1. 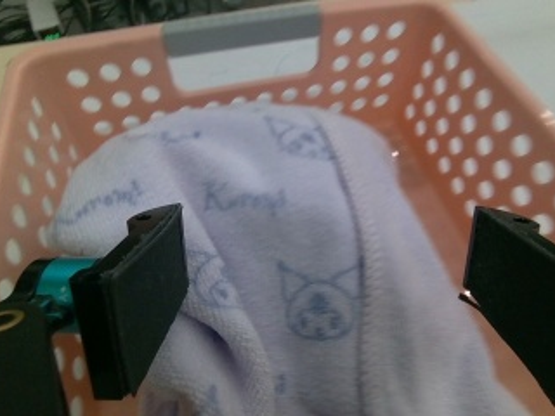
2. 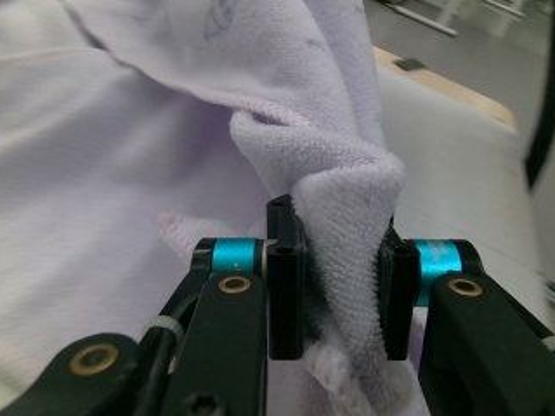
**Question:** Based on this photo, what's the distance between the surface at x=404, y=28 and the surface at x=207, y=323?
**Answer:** 270.6 cm

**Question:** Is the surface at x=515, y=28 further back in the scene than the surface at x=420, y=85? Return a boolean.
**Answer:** True

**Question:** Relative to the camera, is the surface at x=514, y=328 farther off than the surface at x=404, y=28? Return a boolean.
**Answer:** False

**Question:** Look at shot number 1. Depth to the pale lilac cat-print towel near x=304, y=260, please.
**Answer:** 14.7 cm

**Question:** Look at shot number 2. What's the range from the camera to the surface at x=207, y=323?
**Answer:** 6.1 cm

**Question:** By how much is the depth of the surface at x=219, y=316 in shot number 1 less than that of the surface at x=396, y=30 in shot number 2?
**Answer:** 217.8 cm

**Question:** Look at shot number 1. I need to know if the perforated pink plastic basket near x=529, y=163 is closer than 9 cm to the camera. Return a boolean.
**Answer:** False

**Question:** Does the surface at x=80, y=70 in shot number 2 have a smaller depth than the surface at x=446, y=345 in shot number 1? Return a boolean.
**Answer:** False

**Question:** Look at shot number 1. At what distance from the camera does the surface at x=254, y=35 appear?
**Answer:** 18.9 cm

